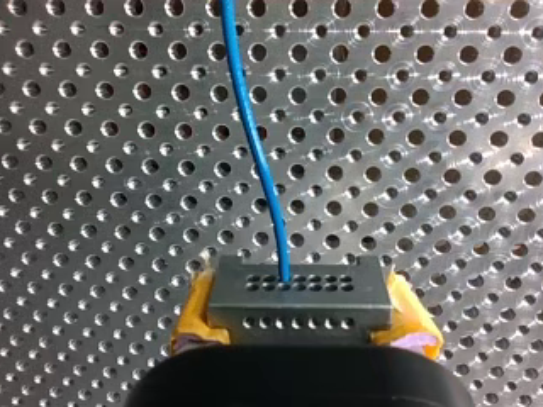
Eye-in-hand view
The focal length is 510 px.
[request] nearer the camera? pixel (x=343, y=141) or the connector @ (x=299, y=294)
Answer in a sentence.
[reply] Weighing pixel (x=343, y=141) against the connector @ (x=299, y=294) for camera distance, the nearer is the connector @ (x=299, y=294).
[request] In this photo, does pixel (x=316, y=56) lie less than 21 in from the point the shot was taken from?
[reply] yes
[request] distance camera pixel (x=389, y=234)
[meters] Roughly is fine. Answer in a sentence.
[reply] The z-distance from the camera to pixel (x=389, y=234) is 0.28 m.
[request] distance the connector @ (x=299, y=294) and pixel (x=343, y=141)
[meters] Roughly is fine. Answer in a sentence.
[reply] Taking depth into account, the connector @ (x=299, y=294) and pixel (x=343, y=141) are 0.16 m apart.
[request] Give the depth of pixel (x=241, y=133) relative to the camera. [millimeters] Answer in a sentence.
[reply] The estimated depth of pixel (x=241, y=133) from the camera is 270 mm.
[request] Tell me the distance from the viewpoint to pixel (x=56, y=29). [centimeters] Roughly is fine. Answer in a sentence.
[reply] Pixel (x=56, y=29) has a depth from the camera of 26 cm.
